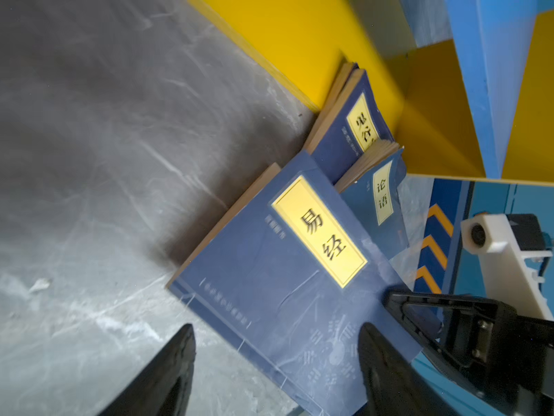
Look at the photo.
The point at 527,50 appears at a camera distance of 277 millimeters.
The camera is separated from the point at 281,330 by 179 millimeters.
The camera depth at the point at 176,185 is 167 millimeters.
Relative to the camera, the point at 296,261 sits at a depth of 175 millimeters.
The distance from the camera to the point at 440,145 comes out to 328 millimeters.
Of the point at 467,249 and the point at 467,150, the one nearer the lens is the point at 467,249.
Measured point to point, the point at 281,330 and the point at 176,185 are 128 millimeters apart.
